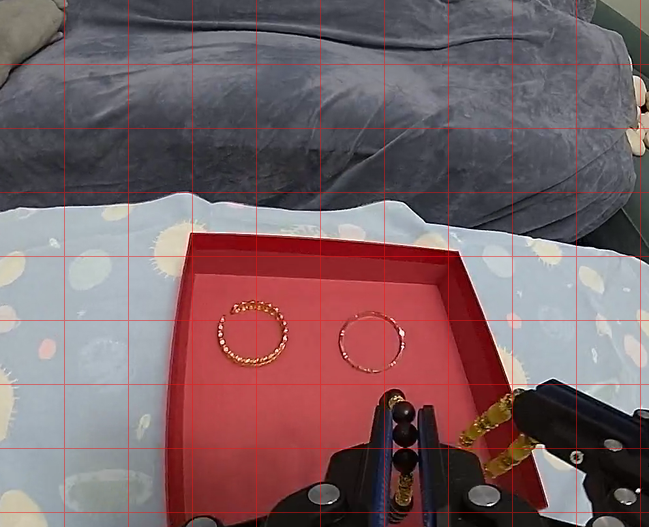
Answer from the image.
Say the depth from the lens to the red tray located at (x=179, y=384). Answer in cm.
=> It's about 25.8 centimetres away.
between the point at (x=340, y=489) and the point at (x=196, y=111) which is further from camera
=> Looks like the point at (x=196, y=111).
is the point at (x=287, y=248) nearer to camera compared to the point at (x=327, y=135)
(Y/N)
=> Y
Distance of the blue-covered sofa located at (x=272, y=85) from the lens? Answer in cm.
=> Roughly 75.3 centimetres.
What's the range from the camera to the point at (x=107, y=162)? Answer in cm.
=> 71.7 centimetres.
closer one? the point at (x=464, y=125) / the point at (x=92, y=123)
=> The point at (x=92, y=123) is the nearer one.
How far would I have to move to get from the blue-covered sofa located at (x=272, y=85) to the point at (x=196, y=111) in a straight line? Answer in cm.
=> Estimated: 15.9 centimetres.
